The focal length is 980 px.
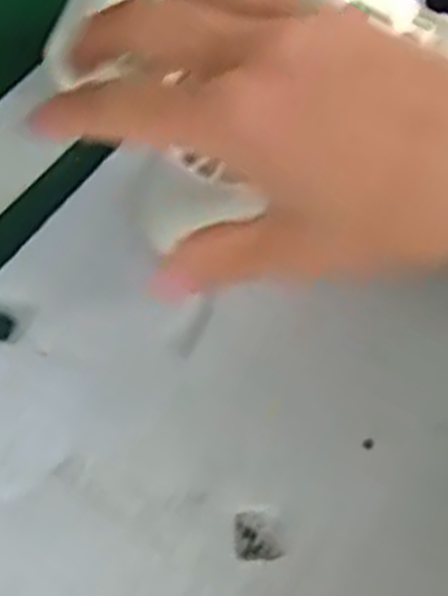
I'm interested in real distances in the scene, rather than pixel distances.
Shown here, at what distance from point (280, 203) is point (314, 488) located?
0.114 meters

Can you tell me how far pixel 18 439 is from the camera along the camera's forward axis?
34.2 centimetres

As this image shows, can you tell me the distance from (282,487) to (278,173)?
0.122 metres

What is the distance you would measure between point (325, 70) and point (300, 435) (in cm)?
14.3

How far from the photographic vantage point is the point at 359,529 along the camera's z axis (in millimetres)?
335

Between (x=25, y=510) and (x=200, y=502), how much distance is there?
0.058 metres

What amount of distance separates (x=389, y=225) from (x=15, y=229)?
0.168m

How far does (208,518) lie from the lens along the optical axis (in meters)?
0.335

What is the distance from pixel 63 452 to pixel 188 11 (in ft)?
0.507

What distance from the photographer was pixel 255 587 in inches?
12.81

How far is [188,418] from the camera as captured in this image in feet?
1.142

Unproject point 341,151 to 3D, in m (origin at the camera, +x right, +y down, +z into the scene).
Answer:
(0.032, -0.040, 0.262)

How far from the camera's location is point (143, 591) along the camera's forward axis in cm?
32.3

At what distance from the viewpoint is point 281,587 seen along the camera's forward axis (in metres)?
0.325

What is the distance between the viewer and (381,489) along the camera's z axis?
13.39 inches

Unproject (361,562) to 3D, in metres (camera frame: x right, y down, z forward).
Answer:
(0.046, 0.087, 0.331)

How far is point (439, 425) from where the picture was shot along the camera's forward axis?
1.145ft

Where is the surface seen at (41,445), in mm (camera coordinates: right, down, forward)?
(-62, 50, 341)
